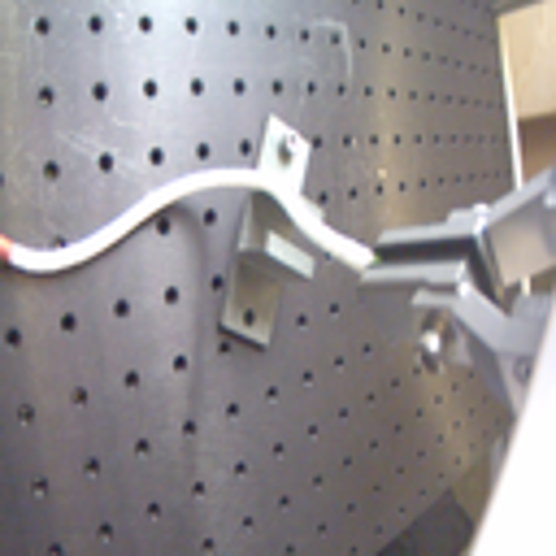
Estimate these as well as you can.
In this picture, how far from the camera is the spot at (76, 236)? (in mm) 180
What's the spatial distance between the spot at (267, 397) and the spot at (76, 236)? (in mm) 116
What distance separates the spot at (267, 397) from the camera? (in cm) 23.9
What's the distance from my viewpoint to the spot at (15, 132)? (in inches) 6.4
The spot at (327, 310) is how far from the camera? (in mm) 264
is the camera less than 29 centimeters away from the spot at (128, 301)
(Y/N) Y
